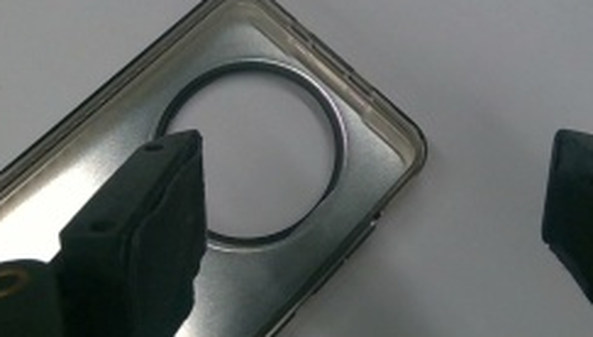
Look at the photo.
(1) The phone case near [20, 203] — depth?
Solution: 15.3 cm
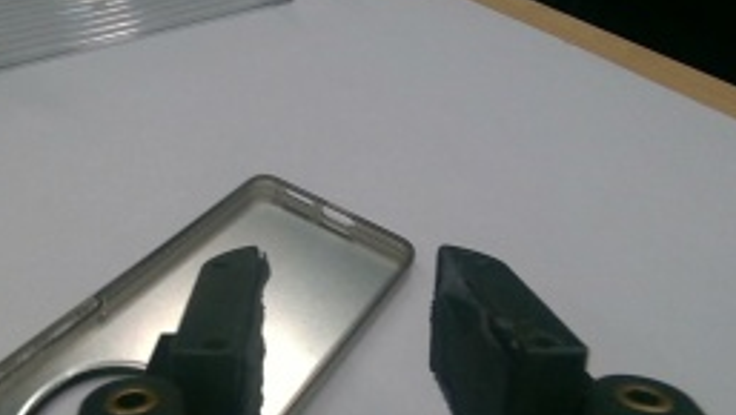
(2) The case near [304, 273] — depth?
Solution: 24.0 cm
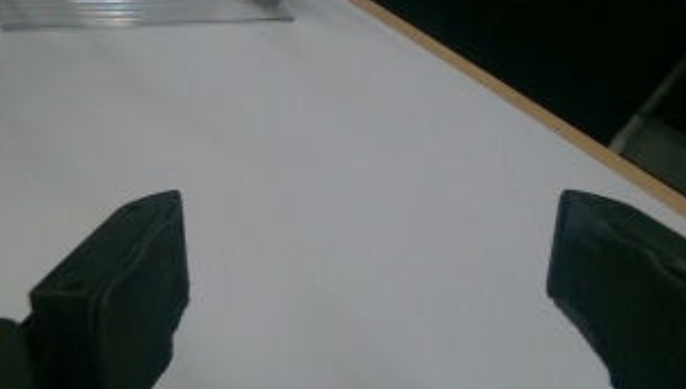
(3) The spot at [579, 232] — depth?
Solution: 8.8 cm
